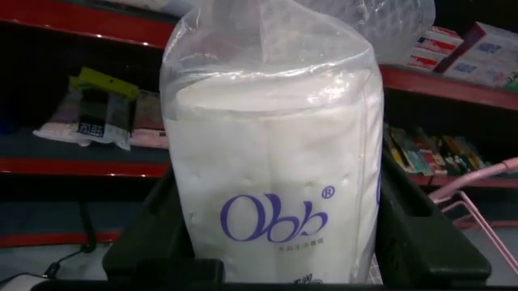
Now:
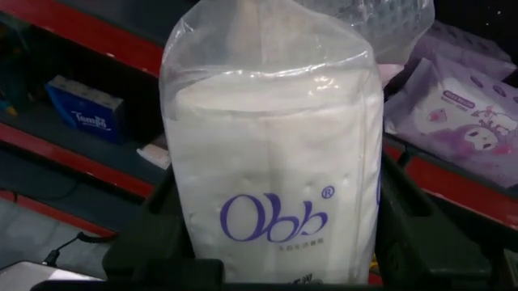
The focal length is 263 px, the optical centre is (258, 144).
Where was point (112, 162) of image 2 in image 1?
[15, 150]
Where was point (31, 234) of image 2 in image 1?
out of view
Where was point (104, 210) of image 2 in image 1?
[33, 218]
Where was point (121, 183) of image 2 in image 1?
[34, 168]
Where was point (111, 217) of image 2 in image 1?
[44, 221]
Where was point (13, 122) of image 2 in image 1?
out of view
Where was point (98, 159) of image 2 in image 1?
out of view
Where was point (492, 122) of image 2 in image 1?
out of view
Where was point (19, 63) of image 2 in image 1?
out of view
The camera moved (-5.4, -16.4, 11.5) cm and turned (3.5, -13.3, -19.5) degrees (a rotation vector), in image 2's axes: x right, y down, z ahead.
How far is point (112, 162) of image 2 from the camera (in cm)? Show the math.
In image 1: (15, 150)
Lens distortion: small
Corrected for the turn = (15, 150) rotated by (-3.5, 13.3, 19.5) degrees = (117, 104)
Shift in y = 104 - 162 = -58 px
Pixels from centre = 104 - 144 = -40 px
Depth = (focal length * move down - pixels from centre * move ahead) / shift = (263 * (-16.4) - (-40) * 11.5) / (-58) = (-4313.2 - (-460)) / (-58) = -3853.2 / (-58) = 66.4 cm
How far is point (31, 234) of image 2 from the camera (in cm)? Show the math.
In image 1: out of view, so can't triangulate
Depth by eye ~ 91.7 cm
